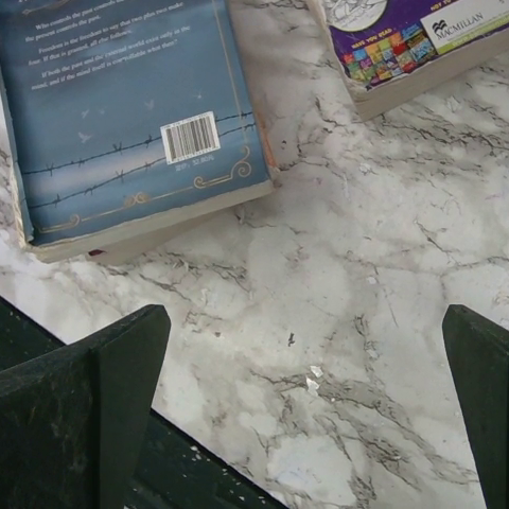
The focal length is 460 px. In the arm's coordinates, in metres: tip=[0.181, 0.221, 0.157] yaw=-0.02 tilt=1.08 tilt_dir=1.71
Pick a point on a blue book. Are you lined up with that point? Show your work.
Blue book: at (140, 153)
Going straight down, the gripper lands at: (377, 326)
Gap right in the image ≈ -0.113 m
Gap up in the image ≈ 0.094 m
Image right, in the arm's axes = (cos(yaw), sin(yaw)) = (cos(-0.02), sin(-0.02)) = (1.000, -0.020)
Image up, in the arm's axes = (-sin(yaw), cos(yaw)) = (0.020, 1.000)
Move = gap right · image right + gap up · image up = -0.113 · (1.000, -0.020) + 0.094 · (0.020, 1.000) = (-0.111, 0.096) m
Target = tip + move = (0.181, 0.221) + (-0.111, 0.096) = (0.070, 0.317) m
Distance to move = √((-0.111)² + 0.096²) = 0.147 m
Lined up (within 0.02 m)? 0.147 ≥ 0.02, so no
